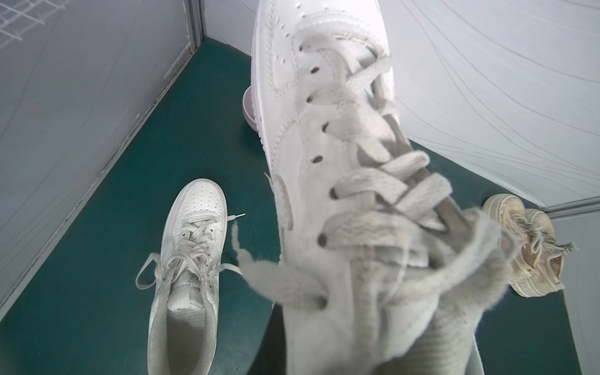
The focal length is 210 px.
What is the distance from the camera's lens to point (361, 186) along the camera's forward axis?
0.073 m

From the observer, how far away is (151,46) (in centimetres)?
39.5

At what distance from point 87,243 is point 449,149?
0.825 m

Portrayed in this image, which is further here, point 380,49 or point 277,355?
point 380,49

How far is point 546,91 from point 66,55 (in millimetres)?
768

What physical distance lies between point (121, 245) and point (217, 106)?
0.310m

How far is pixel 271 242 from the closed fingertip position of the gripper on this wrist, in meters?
0.316

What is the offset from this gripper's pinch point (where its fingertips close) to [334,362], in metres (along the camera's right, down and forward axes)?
(0.009, -0.007, -0.040)

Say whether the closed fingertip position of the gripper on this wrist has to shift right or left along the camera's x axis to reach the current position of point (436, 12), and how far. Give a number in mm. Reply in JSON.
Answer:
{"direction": "right", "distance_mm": 228}

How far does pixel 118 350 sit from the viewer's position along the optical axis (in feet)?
0.973

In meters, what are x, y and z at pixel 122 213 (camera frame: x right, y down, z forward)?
(-0.296, 0.046, 0.354)

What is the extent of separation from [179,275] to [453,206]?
1.004 ft

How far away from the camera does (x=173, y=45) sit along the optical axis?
45.6cm

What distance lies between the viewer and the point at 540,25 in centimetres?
31.8

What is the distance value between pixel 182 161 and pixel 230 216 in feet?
0.466

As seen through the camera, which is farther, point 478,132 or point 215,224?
point 478,132

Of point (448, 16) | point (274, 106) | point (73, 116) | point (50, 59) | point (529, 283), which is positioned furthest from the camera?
point (529, 283)

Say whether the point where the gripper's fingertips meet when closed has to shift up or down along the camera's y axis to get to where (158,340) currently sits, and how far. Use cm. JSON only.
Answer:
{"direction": "down", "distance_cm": 12.2}

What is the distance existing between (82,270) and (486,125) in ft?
2.719

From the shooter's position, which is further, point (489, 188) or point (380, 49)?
point (489, 188)

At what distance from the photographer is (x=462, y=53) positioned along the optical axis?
0.379 meters

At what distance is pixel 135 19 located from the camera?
34.0cm

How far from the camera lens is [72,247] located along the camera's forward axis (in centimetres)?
32.2

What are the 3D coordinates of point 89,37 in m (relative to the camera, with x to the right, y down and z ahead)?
(-0.280, -0.185, 0.281)

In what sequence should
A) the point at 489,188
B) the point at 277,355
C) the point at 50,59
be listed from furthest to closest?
the point at 489,188, the point at 50,59, the point at 277,355

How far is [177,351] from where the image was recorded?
25.8 centimetres

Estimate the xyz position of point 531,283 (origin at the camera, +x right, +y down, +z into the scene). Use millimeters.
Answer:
(547, 217, 492)
